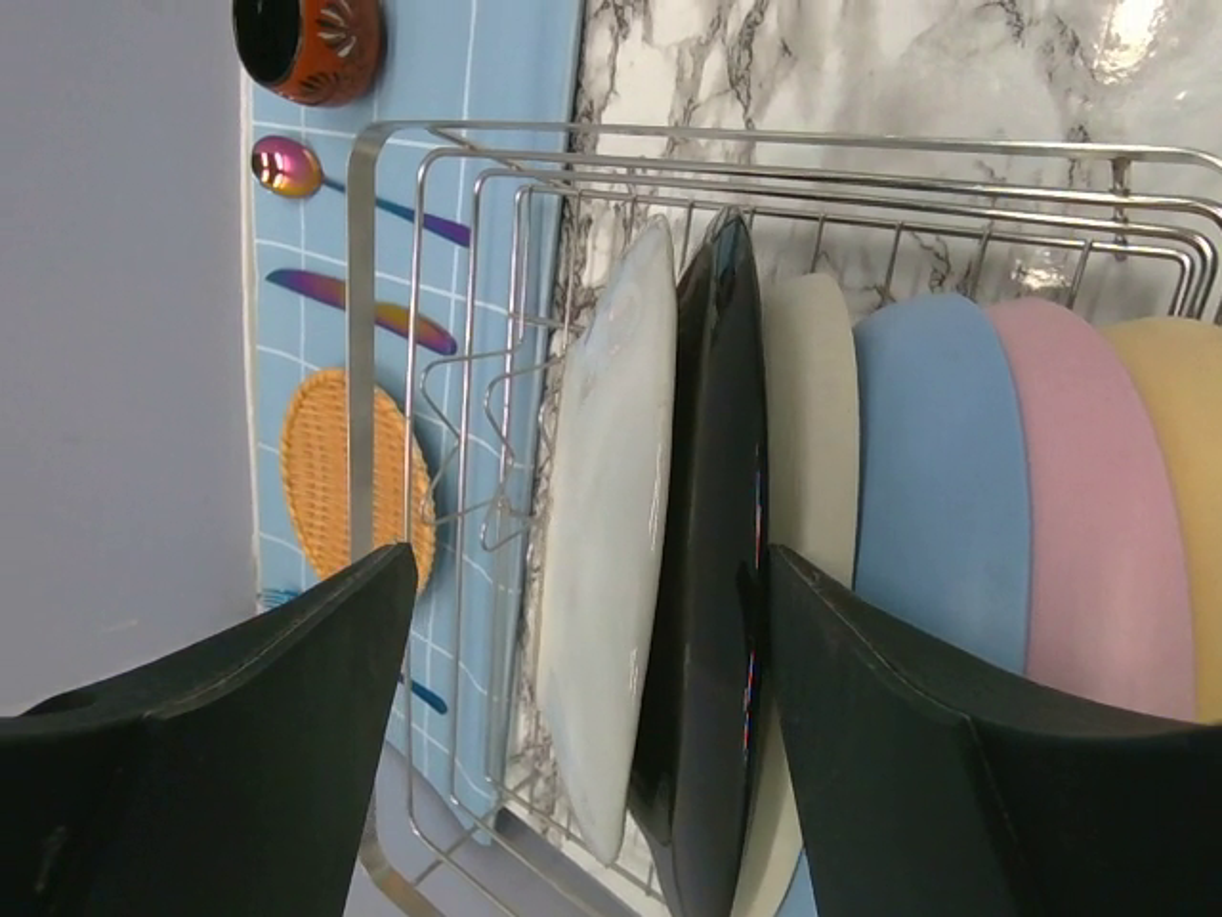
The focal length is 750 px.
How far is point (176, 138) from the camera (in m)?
0.537
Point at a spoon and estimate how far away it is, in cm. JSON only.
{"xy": [287, 167], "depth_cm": 50.1}
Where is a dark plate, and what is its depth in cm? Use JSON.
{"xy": [694, 765], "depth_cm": 14.1}
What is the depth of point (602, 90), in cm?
36.1
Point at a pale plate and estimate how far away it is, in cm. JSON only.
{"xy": [617, 390], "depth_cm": 15.7}
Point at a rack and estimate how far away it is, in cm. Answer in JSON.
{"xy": [1104, 230], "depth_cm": 23.8}
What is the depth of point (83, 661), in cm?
61.7
